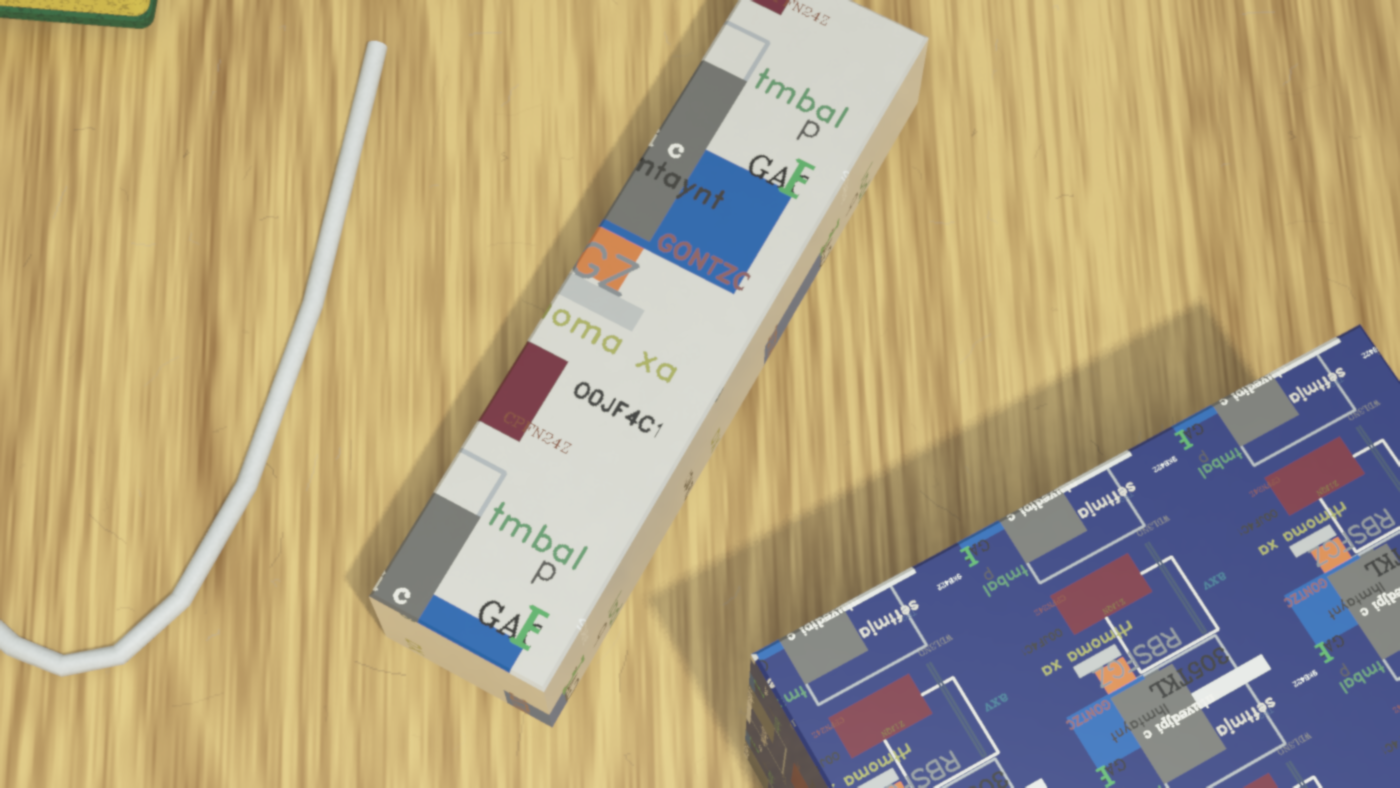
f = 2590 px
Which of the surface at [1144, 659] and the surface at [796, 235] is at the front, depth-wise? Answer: The surface at [1144, 659]
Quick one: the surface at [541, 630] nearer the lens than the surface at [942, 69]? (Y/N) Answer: Y
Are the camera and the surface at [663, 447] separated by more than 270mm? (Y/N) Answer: Y
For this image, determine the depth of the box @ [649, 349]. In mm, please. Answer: About 596mm
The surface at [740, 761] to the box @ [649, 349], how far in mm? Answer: About 98mm
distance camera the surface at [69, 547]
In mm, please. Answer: About 617mm
